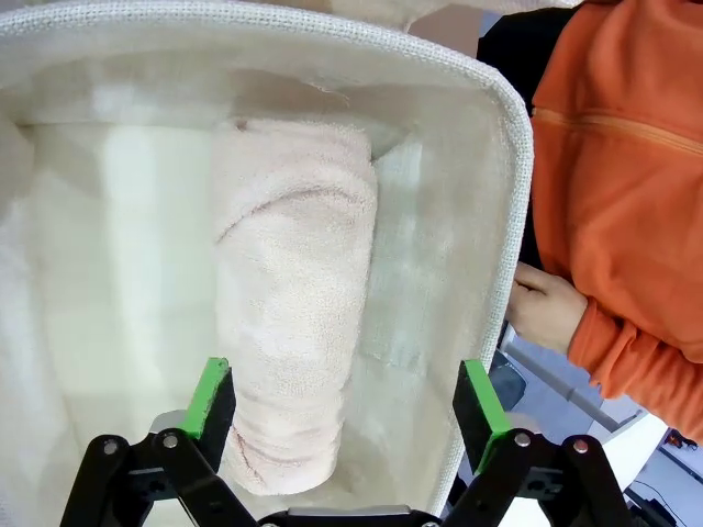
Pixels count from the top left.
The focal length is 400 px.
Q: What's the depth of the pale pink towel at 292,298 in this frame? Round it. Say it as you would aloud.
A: sixteen centimetres
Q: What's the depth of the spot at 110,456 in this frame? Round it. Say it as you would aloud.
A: eight centimetres
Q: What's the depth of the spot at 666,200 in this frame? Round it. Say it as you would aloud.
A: twenty-five centimetres
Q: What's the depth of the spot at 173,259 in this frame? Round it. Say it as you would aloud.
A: twenty centimetres
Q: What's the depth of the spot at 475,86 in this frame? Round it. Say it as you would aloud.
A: twelve centimetres
